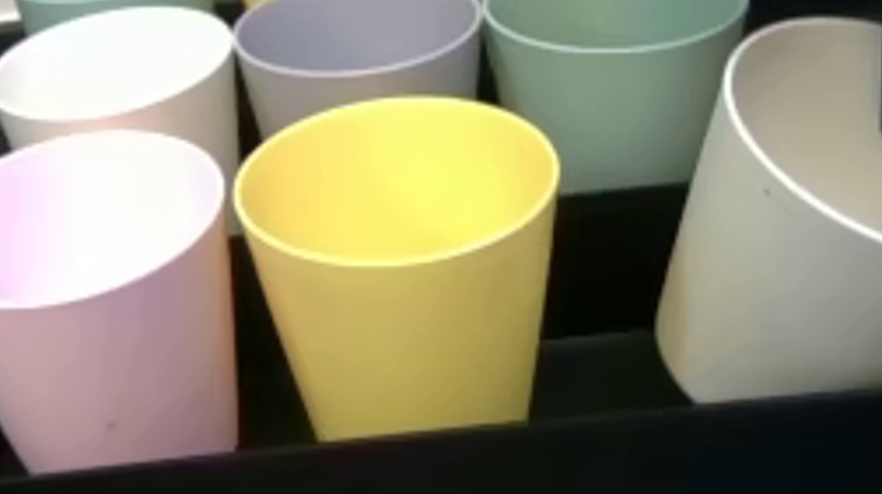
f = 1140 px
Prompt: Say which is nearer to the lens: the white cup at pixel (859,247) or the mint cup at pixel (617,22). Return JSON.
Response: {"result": "white cup"}

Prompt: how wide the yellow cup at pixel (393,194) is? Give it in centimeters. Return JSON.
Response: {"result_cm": 6.2}

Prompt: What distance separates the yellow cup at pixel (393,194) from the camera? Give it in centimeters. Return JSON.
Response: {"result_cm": 29.6}

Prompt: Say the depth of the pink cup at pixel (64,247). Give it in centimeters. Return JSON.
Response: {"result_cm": 29.9}

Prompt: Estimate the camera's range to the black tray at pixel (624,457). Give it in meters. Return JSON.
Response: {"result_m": 0.262}

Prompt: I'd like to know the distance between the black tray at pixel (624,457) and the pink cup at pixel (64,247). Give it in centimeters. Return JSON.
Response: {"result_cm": 15.0}

